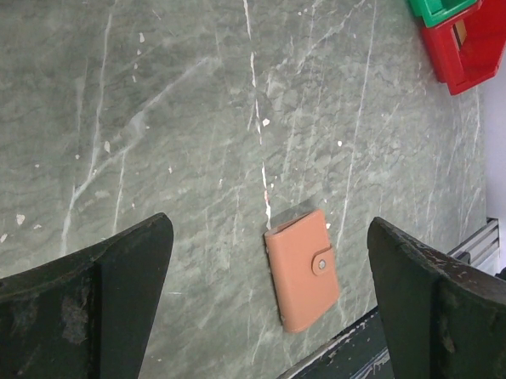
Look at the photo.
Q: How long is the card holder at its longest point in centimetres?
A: 11.8 centimetres.
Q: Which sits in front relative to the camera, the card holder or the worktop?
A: The worktop.
